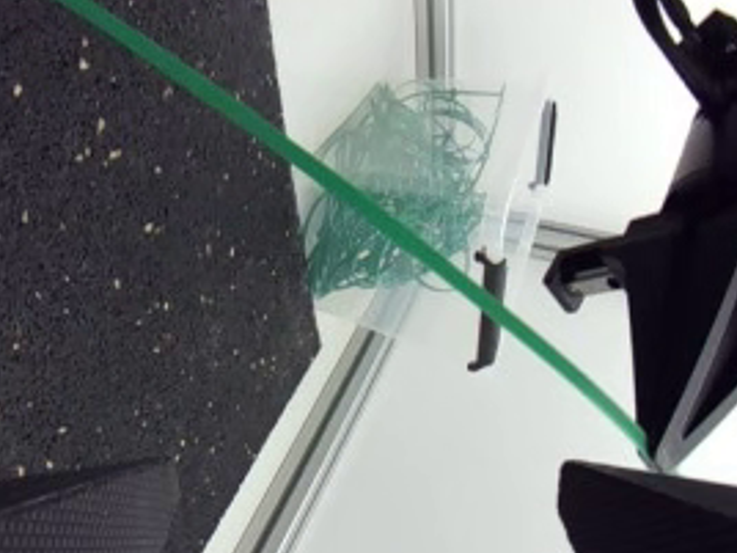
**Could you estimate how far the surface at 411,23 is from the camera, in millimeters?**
approx. 701 millimeters

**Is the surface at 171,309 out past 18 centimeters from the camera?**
yes

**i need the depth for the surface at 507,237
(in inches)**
approx. 26.3 inches

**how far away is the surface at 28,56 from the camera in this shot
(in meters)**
approx. 0.220 meters

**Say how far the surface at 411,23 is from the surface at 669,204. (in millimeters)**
approx. 571 millimeters

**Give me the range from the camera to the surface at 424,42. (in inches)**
approx. 28.7 inches

